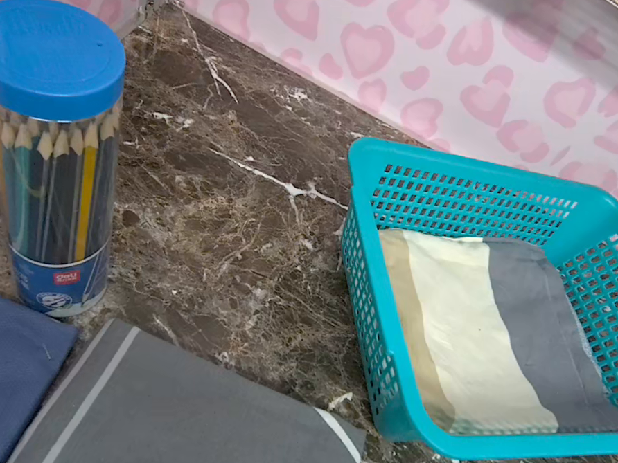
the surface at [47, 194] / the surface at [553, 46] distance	560 mm
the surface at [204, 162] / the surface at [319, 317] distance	193 mm
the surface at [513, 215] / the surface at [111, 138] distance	424 mm
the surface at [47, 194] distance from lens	243 mm
